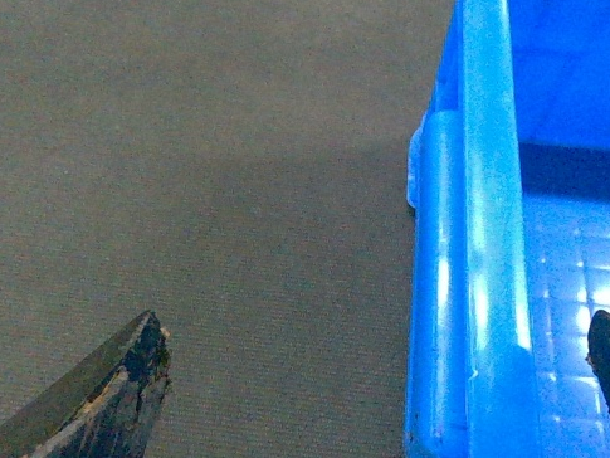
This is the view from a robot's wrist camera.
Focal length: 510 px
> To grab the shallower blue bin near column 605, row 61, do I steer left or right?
Confirmed: right.
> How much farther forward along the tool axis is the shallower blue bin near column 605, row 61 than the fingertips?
Looks like 19.5 centimetres.
